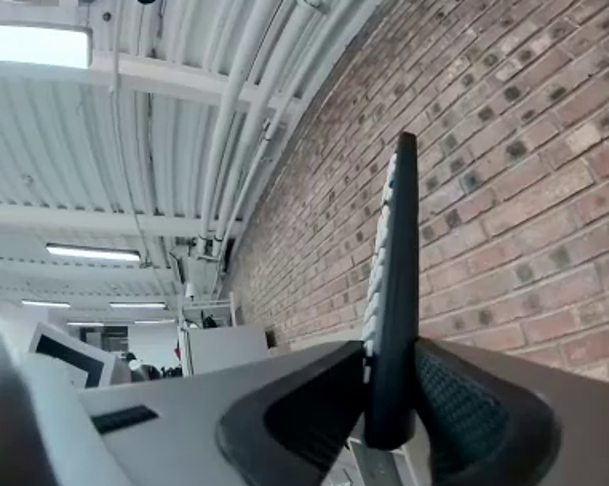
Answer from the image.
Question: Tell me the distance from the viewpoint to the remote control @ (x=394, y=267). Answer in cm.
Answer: It's 11.0 centimetres away.

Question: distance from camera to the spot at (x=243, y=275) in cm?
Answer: The spot at (x=243, y=275) sits about 259.1 centimetres away.

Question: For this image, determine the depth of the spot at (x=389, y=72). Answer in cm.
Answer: It's roughly 67.3 centimetres from the lens.

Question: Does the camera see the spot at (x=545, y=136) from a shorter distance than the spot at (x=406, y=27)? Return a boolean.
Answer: True

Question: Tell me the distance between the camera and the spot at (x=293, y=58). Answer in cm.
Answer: I'd estimate 102.3 centimetres.

